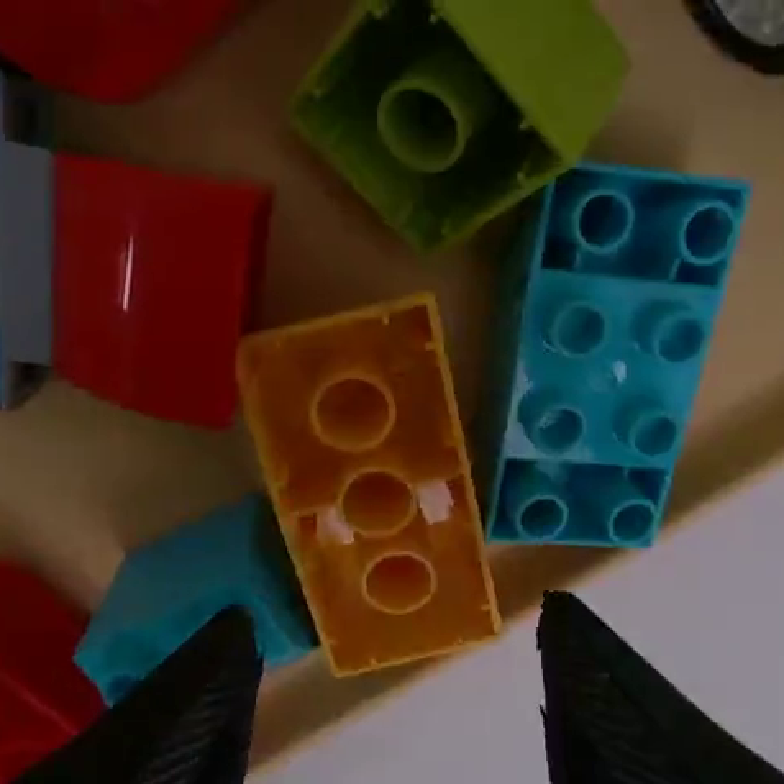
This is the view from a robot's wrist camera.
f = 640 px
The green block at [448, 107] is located 74 mm from the end effector's fingertips.
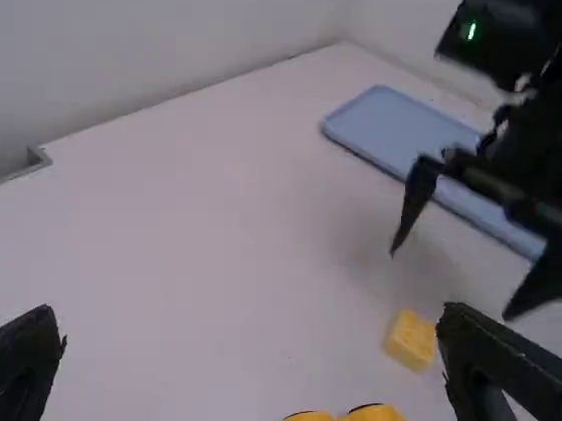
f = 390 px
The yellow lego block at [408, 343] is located 264 mm from the end effector's fingertips.
